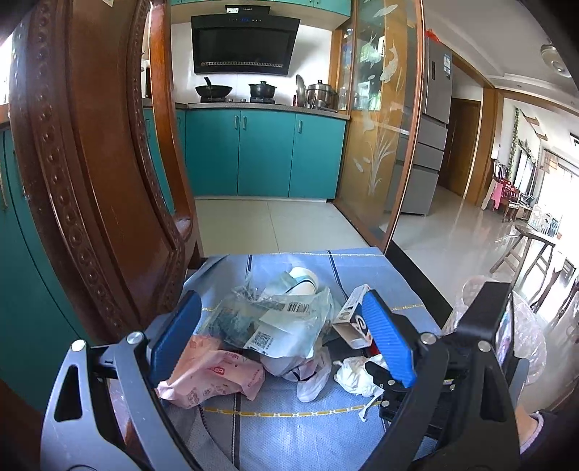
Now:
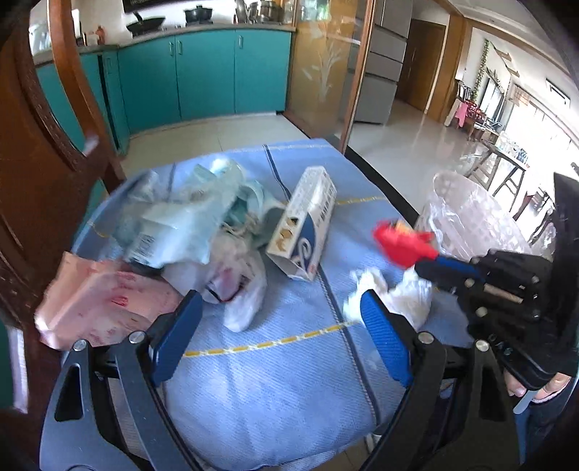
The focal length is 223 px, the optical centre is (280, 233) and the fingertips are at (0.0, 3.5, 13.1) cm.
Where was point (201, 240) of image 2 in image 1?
[308, 344]
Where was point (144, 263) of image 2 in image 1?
[261, 352]
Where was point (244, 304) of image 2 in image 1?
[315, 383]
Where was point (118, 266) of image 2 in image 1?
[219, 344]
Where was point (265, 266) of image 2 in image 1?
[331, 358]
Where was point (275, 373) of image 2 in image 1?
[328, 433]
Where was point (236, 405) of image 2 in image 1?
[294, 453]
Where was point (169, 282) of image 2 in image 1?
[263, 363]
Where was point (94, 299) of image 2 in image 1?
[202, 368]
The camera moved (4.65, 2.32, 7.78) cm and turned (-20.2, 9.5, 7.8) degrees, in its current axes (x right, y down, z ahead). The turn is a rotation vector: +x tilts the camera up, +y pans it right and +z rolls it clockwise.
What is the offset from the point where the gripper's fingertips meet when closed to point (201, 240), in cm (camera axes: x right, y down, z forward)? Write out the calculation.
In image 1: (308, 344)
Lens distortion: too large to triangulate
Estimated depth ≈ 12.4 cm
Right of the camera ≈ -4.6 cm
Down from the camera ≈ 0.4 cm
From the fingertips = (right, down, depth) - fingertips = (-4.6, 0.4, 12.4) - (0.0, 3.5, 13.1) = (-4.6, -3.1, -0.7) cm
Between the fingers? no
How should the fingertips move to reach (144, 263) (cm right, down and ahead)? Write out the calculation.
In image 1: (261, 352)
Lens distortion: too large to triangulate
Estimated depth ≈ 11.8 cm
Right of the camera ≈ -8.4 cm
Down from the camera ≈ 1.9 cm
From the fingertips = (right, down, depth) - fingertips = (-8.4, 1.9, 11.8) - (0.0, 3.5, 13.1) = (-8.4, -1.6, -1.3) cm
Between the fingers? no
